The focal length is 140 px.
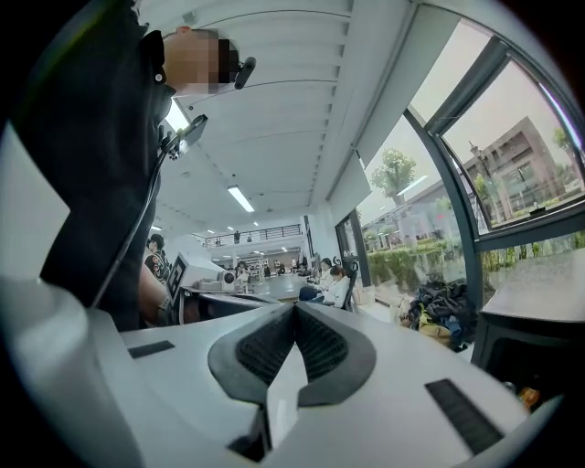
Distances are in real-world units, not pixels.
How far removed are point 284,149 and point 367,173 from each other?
128.2 centimetres

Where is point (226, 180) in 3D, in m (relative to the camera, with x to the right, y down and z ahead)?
(-1.313, -1.059, 2.417)

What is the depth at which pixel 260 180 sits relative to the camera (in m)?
2.649

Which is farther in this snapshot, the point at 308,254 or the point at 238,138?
the point at 308,254

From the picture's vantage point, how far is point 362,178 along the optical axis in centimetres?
163.7

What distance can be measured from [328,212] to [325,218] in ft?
0.583

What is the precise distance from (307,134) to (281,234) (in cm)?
302.5

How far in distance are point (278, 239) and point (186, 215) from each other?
9.305ft

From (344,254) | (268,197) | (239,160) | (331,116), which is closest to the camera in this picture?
(331,116)

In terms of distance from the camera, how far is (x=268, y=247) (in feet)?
14.149

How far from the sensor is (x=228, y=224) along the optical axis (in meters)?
4.060

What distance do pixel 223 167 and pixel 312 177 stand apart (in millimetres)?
1771

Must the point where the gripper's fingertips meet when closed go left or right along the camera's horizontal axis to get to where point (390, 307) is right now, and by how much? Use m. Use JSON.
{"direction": "right", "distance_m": 0.861}

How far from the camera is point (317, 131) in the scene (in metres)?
1.681

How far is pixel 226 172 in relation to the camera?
2.196 metres

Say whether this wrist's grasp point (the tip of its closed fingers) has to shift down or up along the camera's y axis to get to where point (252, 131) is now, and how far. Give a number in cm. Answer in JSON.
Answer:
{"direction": "up", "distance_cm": 142.0}

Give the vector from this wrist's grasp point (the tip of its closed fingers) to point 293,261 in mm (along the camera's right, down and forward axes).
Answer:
(-4, 805, 4298)

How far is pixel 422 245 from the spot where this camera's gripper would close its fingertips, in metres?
1.464

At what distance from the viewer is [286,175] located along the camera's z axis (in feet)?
8.737

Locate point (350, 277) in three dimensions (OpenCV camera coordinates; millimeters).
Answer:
(767, 575, 1769)

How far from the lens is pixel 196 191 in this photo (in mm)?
2505

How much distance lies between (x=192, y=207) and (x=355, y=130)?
12.370 ft

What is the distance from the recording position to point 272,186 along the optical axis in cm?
295.8

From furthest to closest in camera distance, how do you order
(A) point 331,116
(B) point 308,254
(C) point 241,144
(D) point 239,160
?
(B) point 308,254, (D) point 239,160, (C) point 241,144, (A) point 331,116

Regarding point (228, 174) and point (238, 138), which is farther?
point (228, 174)

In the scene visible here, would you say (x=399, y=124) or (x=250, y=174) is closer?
(x=399, y=124)

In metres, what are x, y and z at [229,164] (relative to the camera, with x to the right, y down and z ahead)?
(-1.069, -1.185, 2.034)
